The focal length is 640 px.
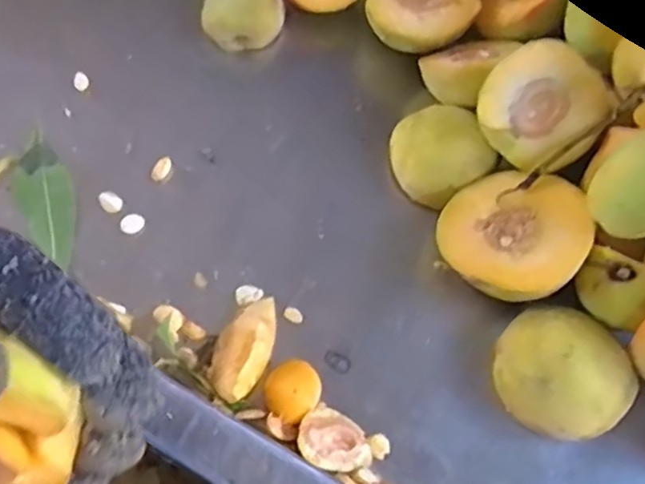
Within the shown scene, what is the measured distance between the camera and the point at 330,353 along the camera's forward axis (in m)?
0.329

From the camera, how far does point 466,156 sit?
13.62 inches

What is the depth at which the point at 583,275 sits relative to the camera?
31.3cm

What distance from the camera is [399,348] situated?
1.089ft

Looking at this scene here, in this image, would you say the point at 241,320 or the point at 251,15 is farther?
the point at 251,15

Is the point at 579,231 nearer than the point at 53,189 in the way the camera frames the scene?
Yes

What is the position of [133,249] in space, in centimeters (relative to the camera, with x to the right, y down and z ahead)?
(-10.3, 0.4, 34.5)

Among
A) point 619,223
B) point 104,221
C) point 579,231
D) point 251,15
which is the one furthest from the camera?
point 251,15

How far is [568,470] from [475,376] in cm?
6.0

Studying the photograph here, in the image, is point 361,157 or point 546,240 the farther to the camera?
point 361,157

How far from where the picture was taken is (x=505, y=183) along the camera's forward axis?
33.8 cm

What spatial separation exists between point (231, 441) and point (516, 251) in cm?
16.2

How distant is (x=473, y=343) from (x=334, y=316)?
0.073m

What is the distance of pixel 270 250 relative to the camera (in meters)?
0.347

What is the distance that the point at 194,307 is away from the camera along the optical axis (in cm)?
33.5

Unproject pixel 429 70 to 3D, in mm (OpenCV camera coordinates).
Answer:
(61, -97, 368)

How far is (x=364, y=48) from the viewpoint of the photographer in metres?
0.421

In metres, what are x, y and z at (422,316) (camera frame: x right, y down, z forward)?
(0.052, 0.039, 0.338)

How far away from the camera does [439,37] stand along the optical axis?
37.5cm

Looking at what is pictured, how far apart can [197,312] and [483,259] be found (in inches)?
5.83

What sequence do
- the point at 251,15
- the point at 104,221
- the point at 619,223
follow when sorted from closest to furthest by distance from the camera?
the point at 619,223 < the point at 104,221 < the point at 251,15

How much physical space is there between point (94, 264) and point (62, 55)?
15.5 centimetres

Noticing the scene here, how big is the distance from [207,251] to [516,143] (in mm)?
172
